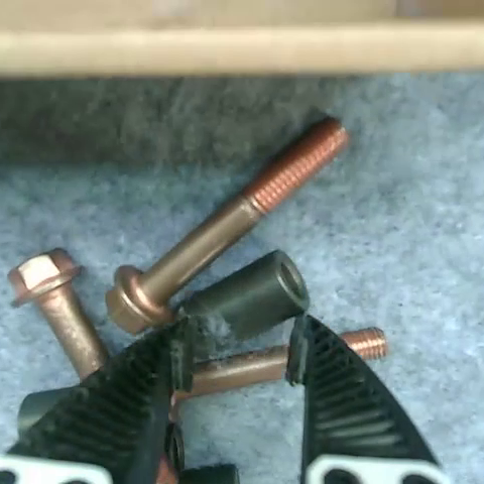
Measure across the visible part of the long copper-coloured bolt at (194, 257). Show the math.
Real size ≈ 6.7 cm
Endpoints: (111, 318), (335, 156)
Size in pixels = √((335 - 111)² + (318 - 156)²) = 276 px
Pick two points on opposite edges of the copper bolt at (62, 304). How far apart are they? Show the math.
Real size ≈ 3.5 cm
Endpoints: (24, 262), (107, 352)
Size in pixels = √((107 - 24)² + (352 - 262)²) = 122 px
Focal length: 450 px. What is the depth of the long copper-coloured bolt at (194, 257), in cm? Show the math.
Depth = focal length · real size / size in pixels = 450 · 6.7 / 276 = 10.9 cm
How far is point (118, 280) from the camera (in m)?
0.115
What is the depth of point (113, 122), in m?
0.104
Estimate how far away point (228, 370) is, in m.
0.132
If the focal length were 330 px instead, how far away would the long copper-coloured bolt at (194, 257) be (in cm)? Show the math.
Depth = focal length · real size / size in pixels = 330 · 6.7 / 276 = 8.0 cm
